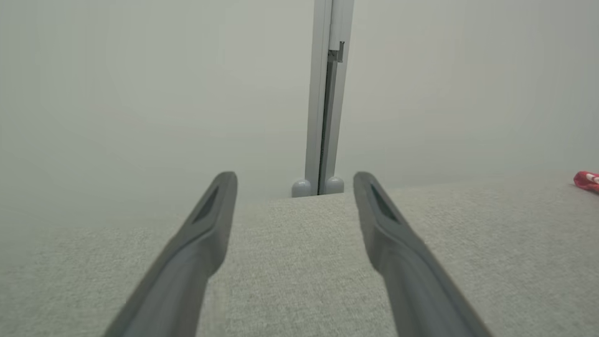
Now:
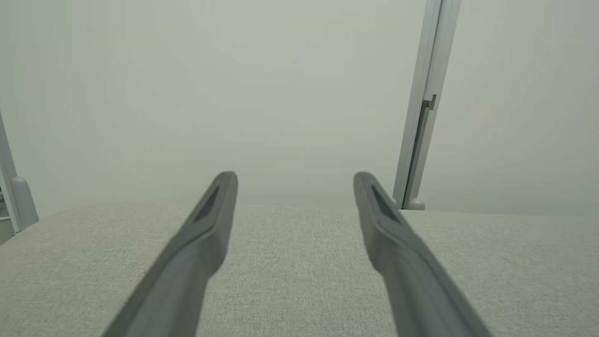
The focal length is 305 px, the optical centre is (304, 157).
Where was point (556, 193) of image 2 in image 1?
[479, 151]
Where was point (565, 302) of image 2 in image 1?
[592, 333]
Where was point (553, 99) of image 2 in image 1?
[472, 43]
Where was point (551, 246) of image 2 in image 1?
[520, 223]
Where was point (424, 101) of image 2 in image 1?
[331, 51]
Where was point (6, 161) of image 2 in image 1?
out of view
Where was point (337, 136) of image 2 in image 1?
[222, 104]
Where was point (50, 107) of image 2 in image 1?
out of view
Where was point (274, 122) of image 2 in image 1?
[124, 89]
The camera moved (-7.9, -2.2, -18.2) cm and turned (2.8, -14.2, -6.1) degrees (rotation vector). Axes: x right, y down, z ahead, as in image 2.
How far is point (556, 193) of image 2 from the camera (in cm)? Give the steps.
Same point in image 1: (479, 151)
Lens distortion: too large to triangulate
Depth ≈ 77.5 cm
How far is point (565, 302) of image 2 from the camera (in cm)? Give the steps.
Same point in image 1: (592, 333)
Lens distortion: too large to triangulate
Depth ≈ 29.5 cm
